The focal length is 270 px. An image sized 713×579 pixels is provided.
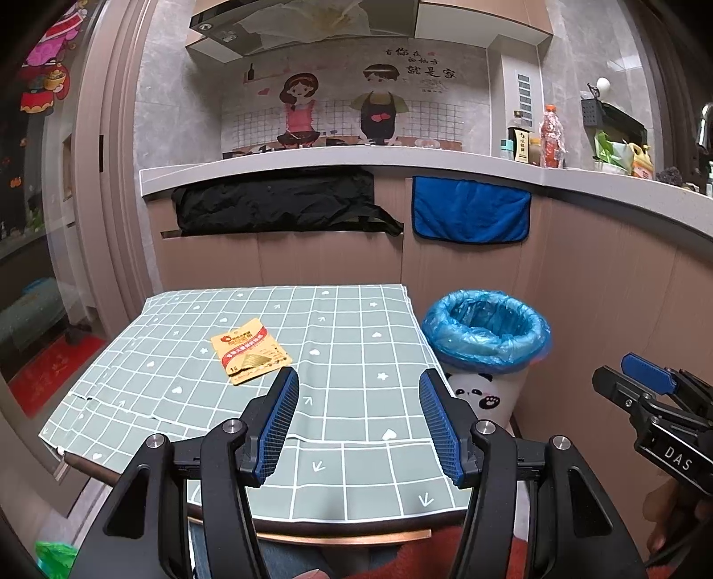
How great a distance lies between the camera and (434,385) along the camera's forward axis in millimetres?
104

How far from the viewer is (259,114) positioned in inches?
43.16

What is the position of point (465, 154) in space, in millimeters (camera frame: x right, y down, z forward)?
(282, -380, 600)

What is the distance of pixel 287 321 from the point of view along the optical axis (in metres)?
0.488

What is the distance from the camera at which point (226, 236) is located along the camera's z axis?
31.67 inches

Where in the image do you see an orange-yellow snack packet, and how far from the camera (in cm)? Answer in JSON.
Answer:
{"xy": [250, 352], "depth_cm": 40.3}

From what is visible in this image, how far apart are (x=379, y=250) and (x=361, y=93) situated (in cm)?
86.8

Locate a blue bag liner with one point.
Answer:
[485, 329]

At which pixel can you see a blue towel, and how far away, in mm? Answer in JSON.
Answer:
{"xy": [469, 214], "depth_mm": 677}

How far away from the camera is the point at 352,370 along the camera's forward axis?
37.3cm

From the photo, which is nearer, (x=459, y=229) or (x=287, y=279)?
(x=459, y=229)

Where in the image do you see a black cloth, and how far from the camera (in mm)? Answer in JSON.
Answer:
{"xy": [276, 205], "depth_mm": 723}

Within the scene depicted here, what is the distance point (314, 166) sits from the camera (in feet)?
2.183

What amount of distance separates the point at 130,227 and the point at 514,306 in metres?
1.223

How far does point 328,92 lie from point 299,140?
286 mm

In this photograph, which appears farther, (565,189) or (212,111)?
(212,111)

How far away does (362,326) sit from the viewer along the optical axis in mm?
476

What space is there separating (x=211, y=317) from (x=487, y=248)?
73.0 centimetres

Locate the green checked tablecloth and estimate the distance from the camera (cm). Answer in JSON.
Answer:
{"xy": [348, 338], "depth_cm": 44.2}

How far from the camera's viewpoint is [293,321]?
0.491m

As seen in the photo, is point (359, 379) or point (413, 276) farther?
point (413, 276)

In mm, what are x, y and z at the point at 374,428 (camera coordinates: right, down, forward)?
(20, 143, 284)
